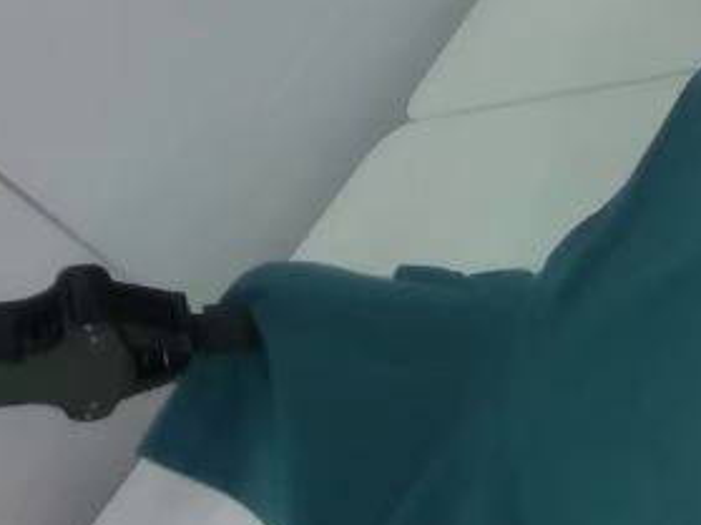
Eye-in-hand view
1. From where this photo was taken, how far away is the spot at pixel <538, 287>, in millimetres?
The camera is 614 mm from the spot at pixel <538, 287>.
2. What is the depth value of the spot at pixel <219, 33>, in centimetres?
About 91.2 cm.
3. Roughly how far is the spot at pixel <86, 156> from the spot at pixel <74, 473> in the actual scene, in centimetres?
approx 18.2 cm
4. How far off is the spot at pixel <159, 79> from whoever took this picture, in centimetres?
The camera is 90.1 cm from the spot at pixel <159, 79>.
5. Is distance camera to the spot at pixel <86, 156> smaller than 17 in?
No.
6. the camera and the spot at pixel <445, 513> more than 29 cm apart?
Yes.
